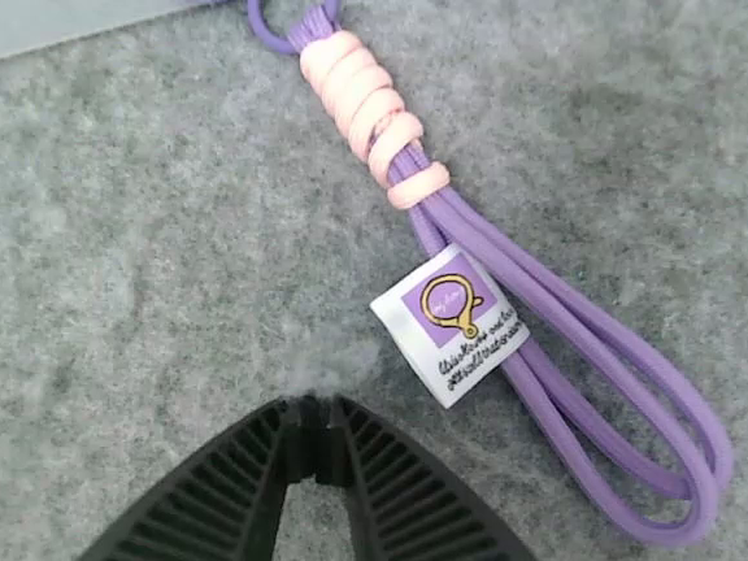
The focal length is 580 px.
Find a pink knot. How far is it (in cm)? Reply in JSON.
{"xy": [365, 91], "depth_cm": 13.7}
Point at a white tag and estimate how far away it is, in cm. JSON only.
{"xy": [449, 326], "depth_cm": 13.0}
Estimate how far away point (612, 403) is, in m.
0.137
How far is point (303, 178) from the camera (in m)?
0.142
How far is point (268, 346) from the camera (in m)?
0.136
